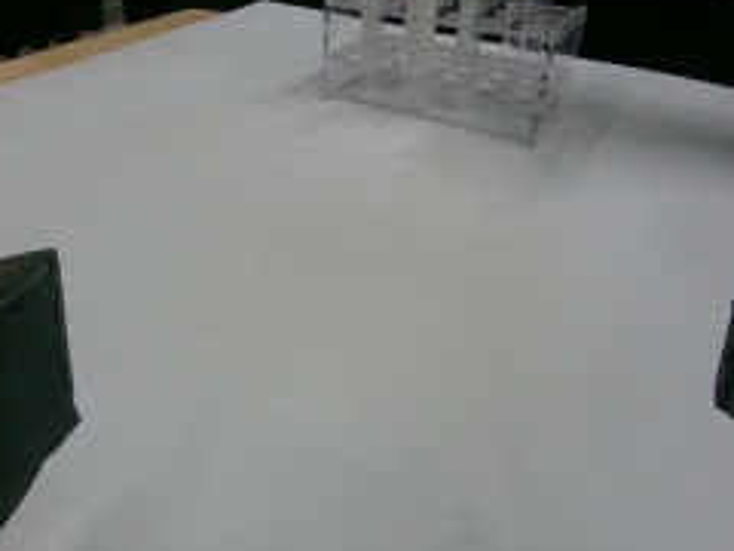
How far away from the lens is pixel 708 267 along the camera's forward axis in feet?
1.046

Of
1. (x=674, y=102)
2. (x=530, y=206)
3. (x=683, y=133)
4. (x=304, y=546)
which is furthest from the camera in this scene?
(x=674, y=102)

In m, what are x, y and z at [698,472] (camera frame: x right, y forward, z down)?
(0.104, 0.217, 0.062)

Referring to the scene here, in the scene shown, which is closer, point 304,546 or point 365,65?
point 304,546

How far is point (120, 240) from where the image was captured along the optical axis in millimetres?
303

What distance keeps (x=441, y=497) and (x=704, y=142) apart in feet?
1.162

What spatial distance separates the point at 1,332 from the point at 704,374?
250 millimetres

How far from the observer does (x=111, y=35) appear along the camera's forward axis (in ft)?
2.078

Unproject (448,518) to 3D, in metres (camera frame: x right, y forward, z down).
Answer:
(0.023, 0.195, 0.070)

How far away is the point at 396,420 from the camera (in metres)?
0.225

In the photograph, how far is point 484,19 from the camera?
421 millimetres

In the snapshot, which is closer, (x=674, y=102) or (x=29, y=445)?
(x=29, y=445)

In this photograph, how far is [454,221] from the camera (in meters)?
0.339

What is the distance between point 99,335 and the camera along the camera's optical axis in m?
0.247

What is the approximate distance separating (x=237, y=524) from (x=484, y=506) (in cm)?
7.2

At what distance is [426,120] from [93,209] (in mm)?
228

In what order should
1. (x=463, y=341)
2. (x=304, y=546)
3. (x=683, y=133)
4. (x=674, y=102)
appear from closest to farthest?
(x=304, y=546), (x=463, y=341), (x=683, y=133), (x=674, y=102)

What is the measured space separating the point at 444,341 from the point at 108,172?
0.708 feet

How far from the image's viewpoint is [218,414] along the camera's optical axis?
220 millimetres

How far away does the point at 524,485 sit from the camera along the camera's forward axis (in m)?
0.207

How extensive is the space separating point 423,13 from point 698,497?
1.049 feet

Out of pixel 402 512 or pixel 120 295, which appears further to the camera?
pixel 120 295

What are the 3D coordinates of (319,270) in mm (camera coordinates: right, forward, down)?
(-21, 294, -2)
